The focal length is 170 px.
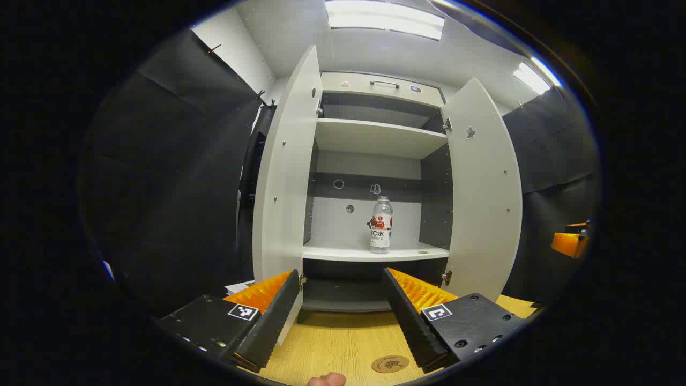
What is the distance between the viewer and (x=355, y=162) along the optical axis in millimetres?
716

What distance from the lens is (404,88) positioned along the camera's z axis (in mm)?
512

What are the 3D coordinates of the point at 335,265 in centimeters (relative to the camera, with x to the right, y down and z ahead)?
(-2.6, 33.2, 65.8)

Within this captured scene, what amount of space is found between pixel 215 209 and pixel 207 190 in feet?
0.461

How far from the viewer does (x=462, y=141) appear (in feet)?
1.339

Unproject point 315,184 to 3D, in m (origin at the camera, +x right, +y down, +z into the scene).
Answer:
(-0.109, -0.053, 0.703)

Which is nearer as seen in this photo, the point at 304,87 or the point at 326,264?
the point at 304,87

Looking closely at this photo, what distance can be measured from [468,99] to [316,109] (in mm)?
473

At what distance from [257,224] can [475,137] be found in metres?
0.544

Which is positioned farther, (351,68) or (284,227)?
(351,68)

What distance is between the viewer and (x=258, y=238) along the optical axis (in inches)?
7.03

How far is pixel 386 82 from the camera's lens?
1.661 ft

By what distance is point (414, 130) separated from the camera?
1.603 feet

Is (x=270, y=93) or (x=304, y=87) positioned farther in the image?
(x=270, y=93)

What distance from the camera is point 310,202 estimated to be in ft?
1.990

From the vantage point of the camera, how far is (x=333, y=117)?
2.242 ft

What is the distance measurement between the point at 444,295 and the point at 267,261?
20.0cm
